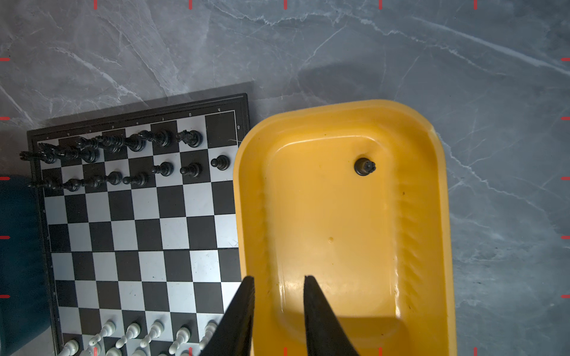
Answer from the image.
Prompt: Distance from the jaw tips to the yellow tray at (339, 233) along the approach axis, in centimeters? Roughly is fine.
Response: 11

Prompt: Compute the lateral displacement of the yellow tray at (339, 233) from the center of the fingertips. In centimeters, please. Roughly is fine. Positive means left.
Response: -7

